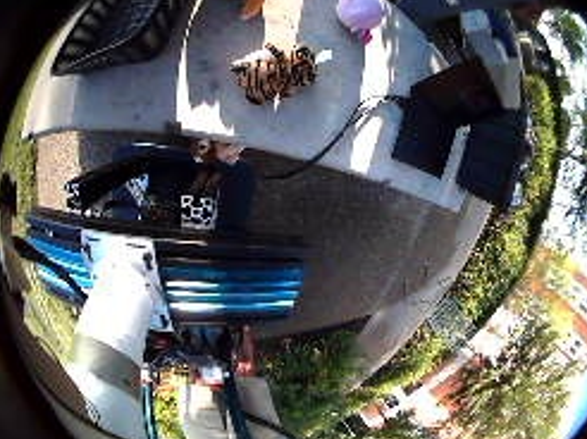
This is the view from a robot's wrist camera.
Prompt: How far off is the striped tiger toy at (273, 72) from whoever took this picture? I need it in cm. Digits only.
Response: 26

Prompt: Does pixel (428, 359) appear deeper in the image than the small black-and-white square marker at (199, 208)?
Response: Yes.

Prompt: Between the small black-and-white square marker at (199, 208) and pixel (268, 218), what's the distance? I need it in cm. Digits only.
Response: 77

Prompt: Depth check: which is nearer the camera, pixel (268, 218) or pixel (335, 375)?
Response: pixel (268, 218)

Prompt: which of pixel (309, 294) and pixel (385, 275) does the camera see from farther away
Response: pixel (385, 275)

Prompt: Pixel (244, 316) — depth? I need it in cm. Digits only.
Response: 31

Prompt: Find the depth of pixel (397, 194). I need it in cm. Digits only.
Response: 124

